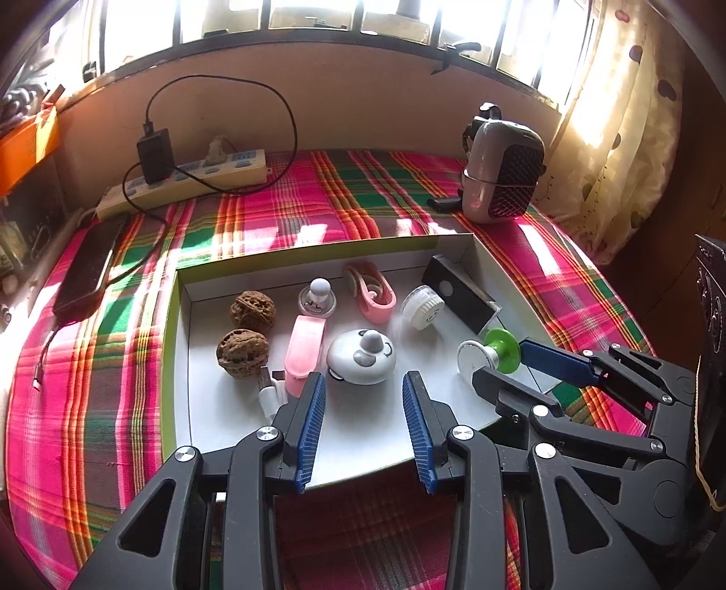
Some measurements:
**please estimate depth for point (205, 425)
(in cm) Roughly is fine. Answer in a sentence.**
From where the picture was taken, point (205, 425) is about 13 cm away.

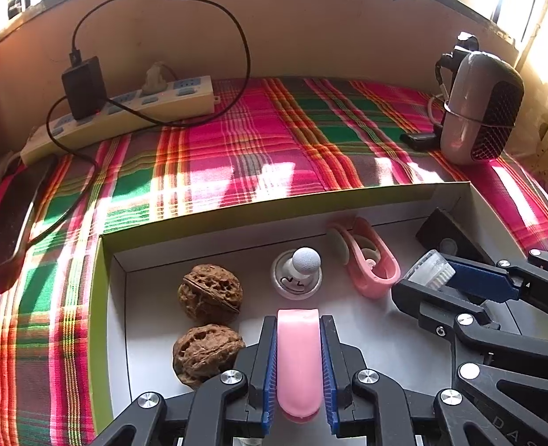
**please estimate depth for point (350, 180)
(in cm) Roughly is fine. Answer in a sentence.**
From where the picture was taken, point (350, 180) is about 21 cm away.

